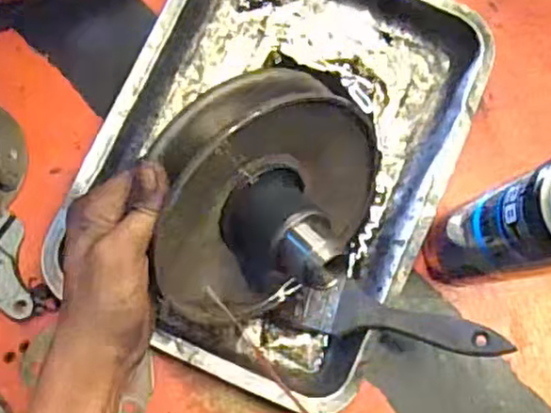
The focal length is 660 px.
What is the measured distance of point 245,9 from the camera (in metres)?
0.56

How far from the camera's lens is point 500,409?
1.755ft

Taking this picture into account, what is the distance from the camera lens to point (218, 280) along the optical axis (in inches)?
16.29

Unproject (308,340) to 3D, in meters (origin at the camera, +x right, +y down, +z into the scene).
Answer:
(0.025, 0.105, 0.524)

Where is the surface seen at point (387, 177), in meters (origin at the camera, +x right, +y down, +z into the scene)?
(0.090, -0.024, 0.544)

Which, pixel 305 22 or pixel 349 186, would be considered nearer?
pixel 349 186

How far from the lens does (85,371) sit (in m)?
0.35

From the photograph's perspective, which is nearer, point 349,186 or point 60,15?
point 349,186

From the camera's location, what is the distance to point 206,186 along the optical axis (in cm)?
38.2

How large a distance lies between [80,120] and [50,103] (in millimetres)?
30

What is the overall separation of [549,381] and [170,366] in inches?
11.72

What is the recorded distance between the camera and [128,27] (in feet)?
1.81

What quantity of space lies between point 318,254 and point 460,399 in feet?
0.82

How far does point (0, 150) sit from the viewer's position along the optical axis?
521mm

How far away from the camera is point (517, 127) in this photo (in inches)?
22.47

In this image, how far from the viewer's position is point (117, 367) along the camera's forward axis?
1.171 feet

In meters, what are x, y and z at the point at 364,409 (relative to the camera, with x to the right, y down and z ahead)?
(0.068, 0.157, 0.522)

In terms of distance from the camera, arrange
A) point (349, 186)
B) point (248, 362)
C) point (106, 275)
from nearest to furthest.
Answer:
point (106, 275) < point (349, 186) < point (248, 362)

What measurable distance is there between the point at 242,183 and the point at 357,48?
22.8 centimetres

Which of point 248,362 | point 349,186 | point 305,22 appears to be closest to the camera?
point 349,186

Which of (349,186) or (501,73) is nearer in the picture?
(349,186)

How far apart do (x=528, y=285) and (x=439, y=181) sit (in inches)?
4.55

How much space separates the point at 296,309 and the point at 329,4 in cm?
25.7
